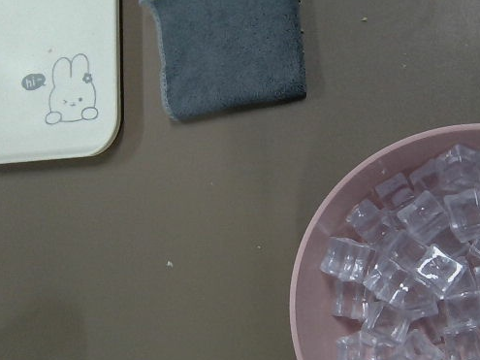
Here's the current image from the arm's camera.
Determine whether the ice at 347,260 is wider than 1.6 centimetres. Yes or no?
Yes.

